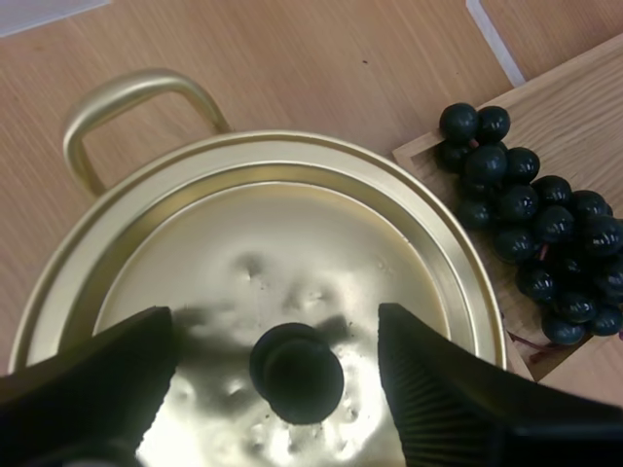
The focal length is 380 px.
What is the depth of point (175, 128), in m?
0.207
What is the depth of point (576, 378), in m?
0.243
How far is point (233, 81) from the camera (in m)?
0.218
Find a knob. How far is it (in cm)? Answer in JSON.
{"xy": [297, 372], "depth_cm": 10.7}
